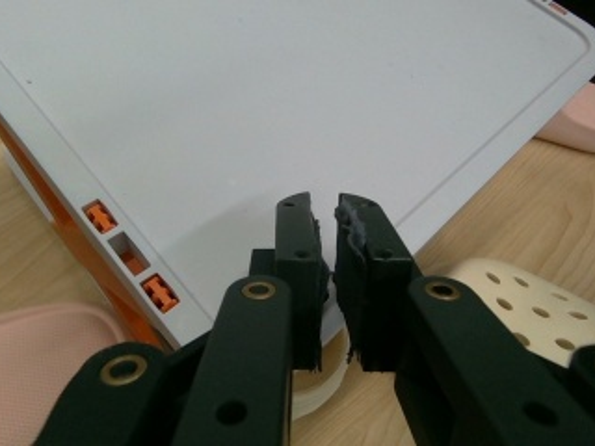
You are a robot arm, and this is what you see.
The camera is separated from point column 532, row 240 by 356 millimeters.
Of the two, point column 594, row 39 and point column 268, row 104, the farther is point column 594, row 39.
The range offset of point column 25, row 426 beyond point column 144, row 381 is 159 millimeters.
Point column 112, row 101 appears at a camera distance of 124 millimeters.
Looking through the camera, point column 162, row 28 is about 145 millimeters away.
